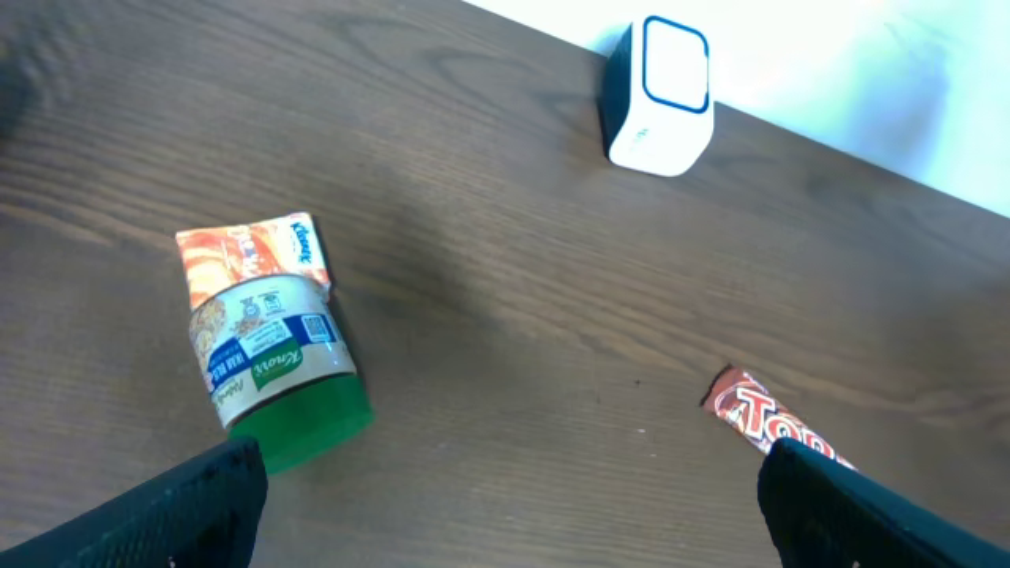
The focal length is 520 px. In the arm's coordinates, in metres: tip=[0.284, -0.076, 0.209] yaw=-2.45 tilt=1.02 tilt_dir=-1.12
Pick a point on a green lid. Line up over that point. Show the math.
Green lid: pixel (303, 423)
Going straight down, the gripper lands at: (354, 537)
Error right in the picture: about -0.037 m
Error up in the picture: about 0.041 m
Picture right, in the arm's axes = (cos(yaw), sin(yaw)) = (cos(-2.45), sin(-2.45)) = (-0.770, -0.638)
Picture up, in the arm's axes = (-sin(yaw), cos(yaw)) = (0.638, -0.770)
Move = error right * picture right + error up * picture up = -0.037 * (-0.770, -0.638) + 0.041 * (0.638, -0.770) = (0.055, -0.008) m
Target = tip + move = (0.284, -0.076) + (0.055, -0.008) = (0.339, -0.084) m
Distance to move = sqrt(0.055^2 + (-0.008)^2) = 0.056 m
Lined up before moving (within 0.02 m)? 0.056 >= 0.02, so no
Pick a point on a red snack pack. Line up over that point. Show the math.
Red snack pack: pixel (742, 403)
Going straight down, the gripper lands at: (354, 537)
Error right in the picture: about 0.268 m
Error up in the picture: about 0.098 m
Picture right, in the arm's axes = (cos(yaw), sin(yaw)) = (cos(-2.45), sin(-2.45)) = (-0.770, -0.638)
Picture up, in the arm's axes = (-sin(yaw), cos(yaw)) = (0.638, -0.770)
Move = error right * picture right + error up * picture up = 0.268 * (-0.770, -0.638) + 0.098 * (0.638, -0.770) = (-0.144, -0.246) m
Target = tip + move = (0.284, -0.076) + (-0.144, -0.246) = (0.140, -0.322) m
Distance to move = sqrt((-0.144)^2 + (-0.246)^2) = 0.285 m
Lined up before moving (within 0.02 m)? 0.285 >= 0.02, so no
